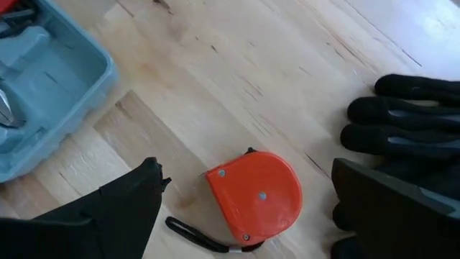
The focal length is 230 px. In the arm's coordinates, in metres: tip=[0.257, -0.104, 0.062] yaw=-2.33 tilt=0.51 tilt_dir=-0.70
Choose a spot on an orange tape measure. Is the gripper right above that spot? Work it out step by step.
Orange tape measure: pixel (256, 196)
Where the gripper would land: (247, 168)
Error right in the picture ≈ 0.006 m
Error up in the picture ≈ -0.019 m
Picture right, in the arm's axes = (cos(yaw), sin(yaw)) = (cos(-2.33), sin(-2.33)) = (-0.688, -0.725)
Picture up, in the arm's axes = (-sin(yaw), cos(yaw)) = (0.725, -0.688)
Move = error right × picture right + error up × picture up = 0.006 × (-0.688, -0.725) + (-0.019) × (0.725, -0.688) = (-0.018, 0.009) m
New position = tip + move = (0.257, -0.104) + (-0.018, 0.009) = (0.239, -0.095) m
Distance to move = √((-0.018)² + 0.009²) = 0.02012 m
Lined up (within 0.02 m)? 0.02012 ≥ 0.02, so no
